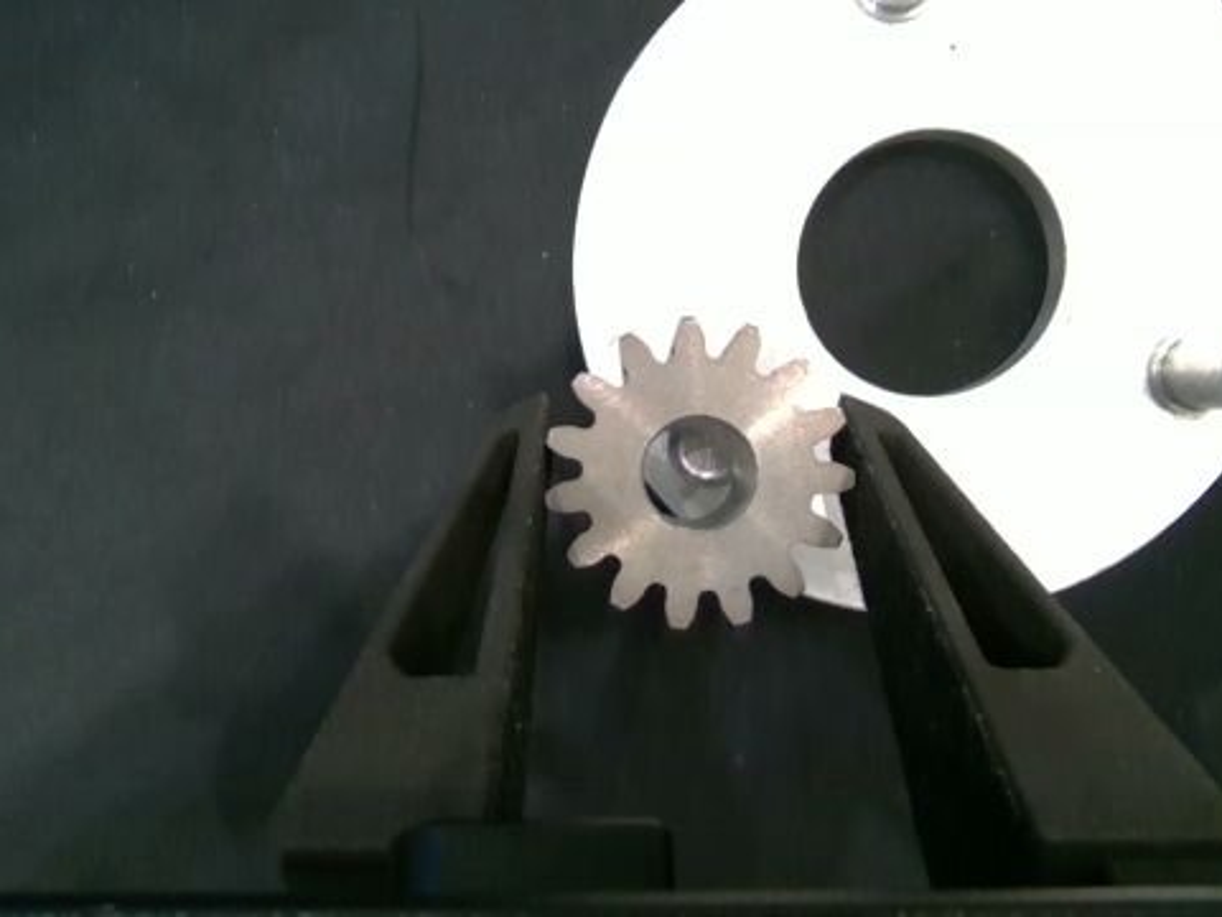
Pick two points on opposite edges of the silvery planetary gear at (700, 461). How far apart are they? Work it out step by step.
Physical size: about 3.4 cm
Opposite edges: (700, 332), (700, 594)
Apparent size = 594 - 332 = 262 px
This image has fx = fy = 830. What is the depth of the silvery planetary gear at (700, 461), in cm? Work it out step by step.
Depth = focal length * physical size / apparent size = 830 * 3.4 / 262 = 10.8 cm
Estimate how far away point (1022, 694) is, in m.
0.072
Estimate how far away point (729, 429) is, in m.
0.109
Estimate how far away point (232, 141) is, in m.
0.175
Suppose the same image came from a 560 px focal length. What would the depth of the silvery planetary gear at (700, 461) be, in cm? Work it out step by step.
Depth = focal length * physical size / apparent size = 560 * 3.4 / 262 = 7.3 cm
